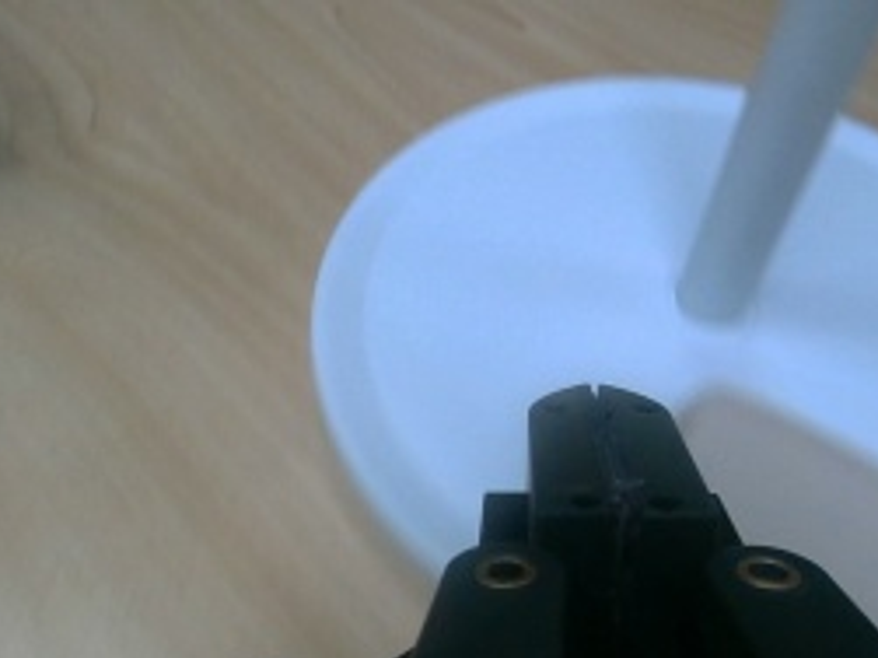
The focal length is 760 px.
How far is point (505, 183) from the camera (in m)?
0.232
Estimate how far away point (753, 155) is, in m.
0.164
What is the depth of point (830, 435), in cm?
18.7
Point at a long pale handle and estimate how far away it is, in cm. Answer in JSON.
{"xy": [823, 36], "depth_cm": 13.8}
